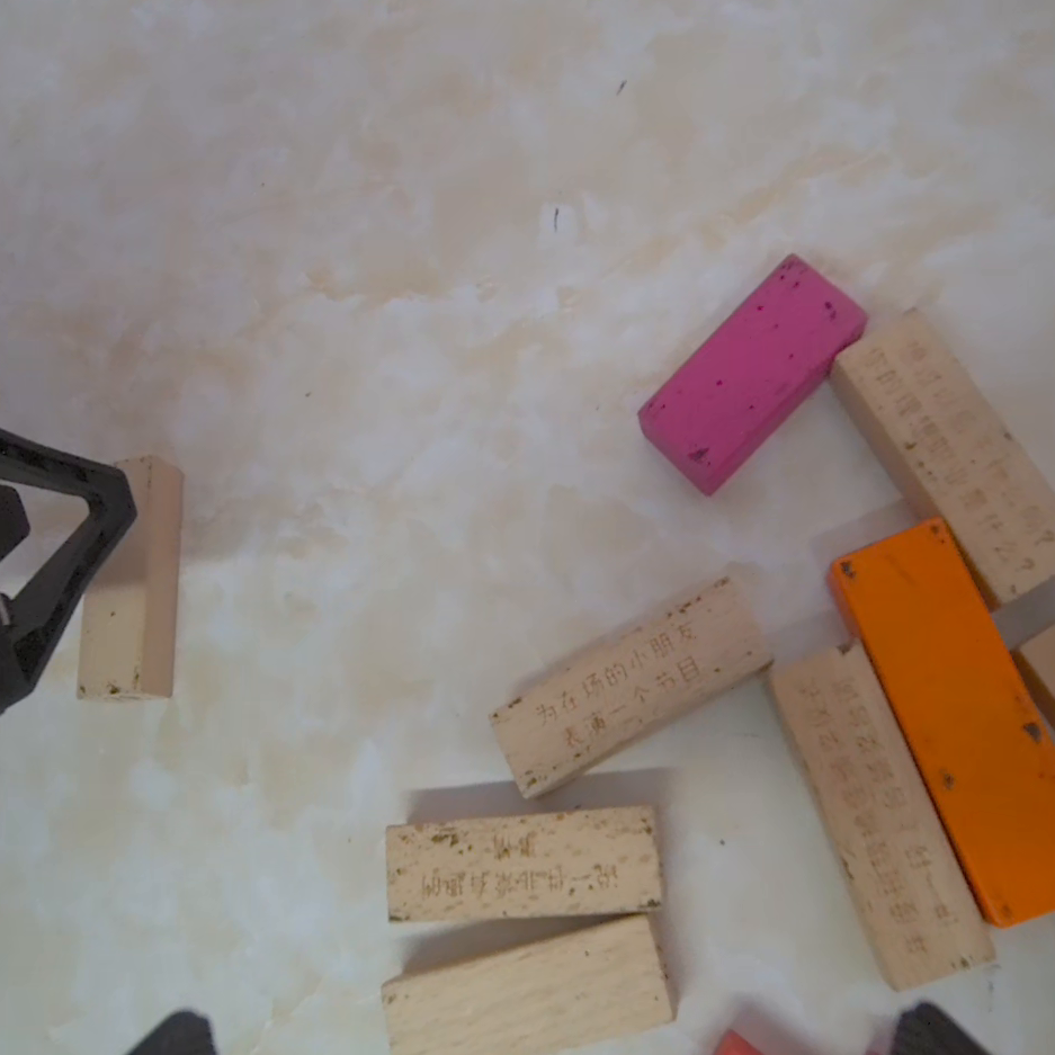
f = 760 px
What's the depth to the plain wooden block at pixel (650, 673) in mm? Format: JSON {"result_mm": 203}
What's the distance from my viewpoint to the orange block at pixel (1033, 852) in mm? Format: JSON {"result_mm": 176}
Planning a pinch grasp on the plain wooden block at pixel (650, 673): how wide is it in mm? Format: JSON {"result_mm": 26}
From the image, estimate how long the plain wooden block at pixel (650, 673) really is. [mm] Format: JSON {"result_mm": 75}
Could you tell me how far apart the orange block at pixel (1033, 852) and the plain wooden block at pixel (650, 673) really are in mm? Format: JSON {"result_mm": 97}
